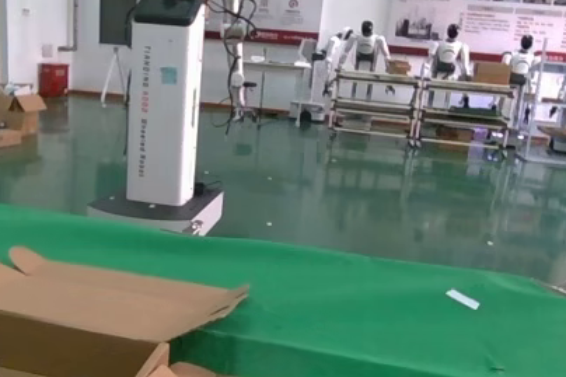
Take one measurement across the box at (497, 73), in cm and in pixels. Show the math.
True size ≈ 32.8 cm
Opposite edges: (476, 71), (509, 75)
Size in pixels = √((509 − 476)² + (75 − 71)²) = 33 px
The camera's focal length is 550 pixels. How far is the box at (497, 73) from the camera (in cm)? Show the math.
Distance = focal length × true size ÷ size in pixels = 550 × 32.8 ÷ 33 = 546.7 cm
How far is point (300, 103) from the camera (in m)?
6.449
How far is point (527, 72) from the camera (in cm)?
547.0
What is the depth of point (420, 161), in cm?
524.9
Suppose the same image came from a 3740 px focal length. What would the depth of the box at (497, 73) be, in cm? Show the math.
Distance = focal length × true size ÷ size in pixels = 3740 × 32.8 ÷ 33 = 3717.3 cm
